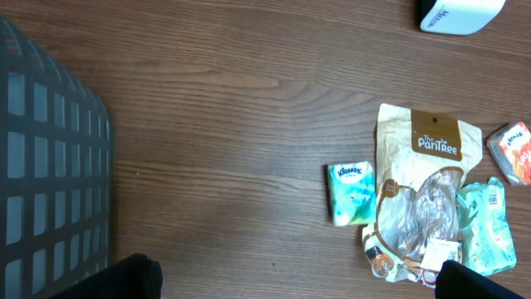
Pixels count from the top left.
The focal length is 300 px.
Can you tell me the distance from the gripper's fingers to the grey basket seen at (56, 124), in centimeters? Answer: 20.6
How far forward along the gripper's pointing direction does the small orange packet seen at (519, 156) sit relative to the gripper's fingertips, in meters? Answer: 0.297
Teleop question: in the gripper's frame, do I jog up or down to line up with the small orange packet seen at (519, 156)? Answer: down
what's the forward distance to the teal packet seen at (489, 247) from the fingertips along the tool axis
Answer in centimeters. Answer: 23.3
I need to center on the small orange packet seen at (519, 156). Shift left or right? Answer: right
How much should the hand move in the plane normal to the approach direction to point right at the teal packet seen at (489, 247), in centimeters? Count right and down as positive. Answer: [+25.5, +19.5]
